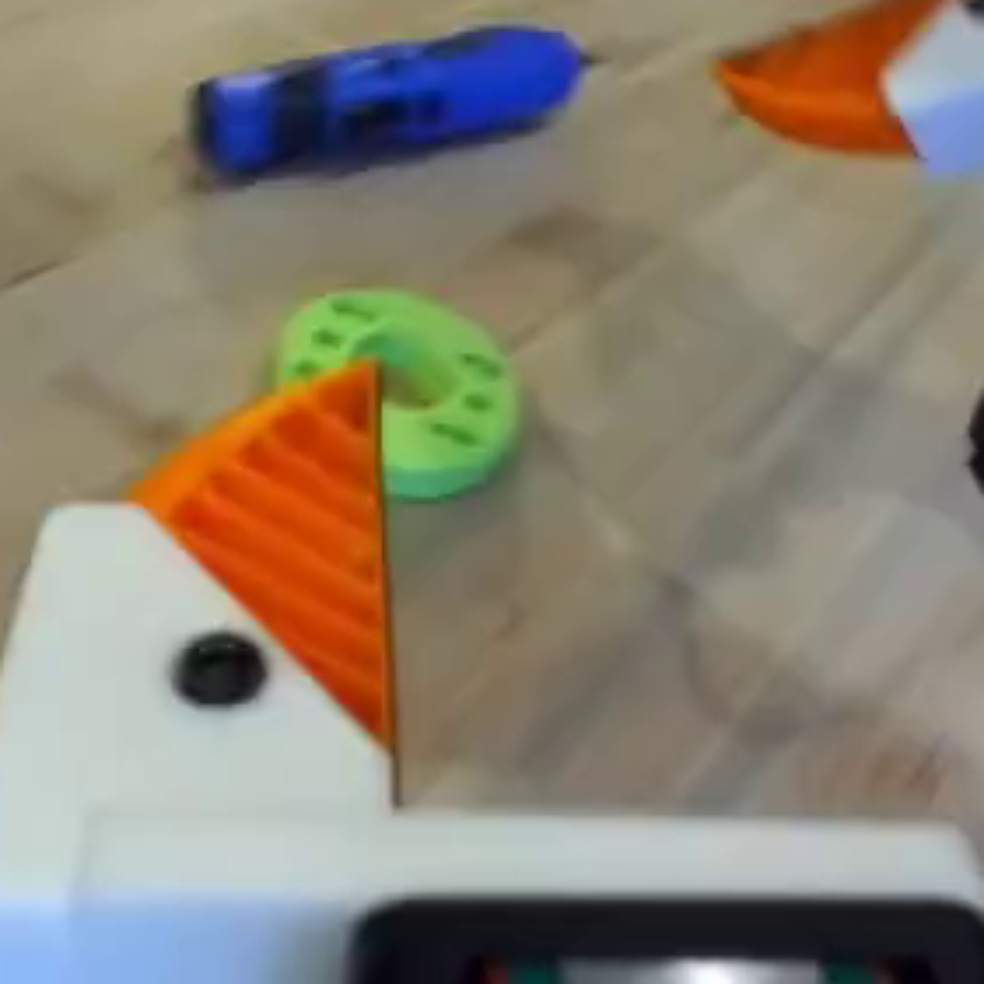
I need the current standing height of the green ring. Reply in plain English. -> In this pose, the height of the green ring is 2.3 centimetres.
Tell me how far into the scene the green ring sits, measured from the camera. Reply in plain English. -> The green ring appears at a camera distance of 45.6 centimetres.
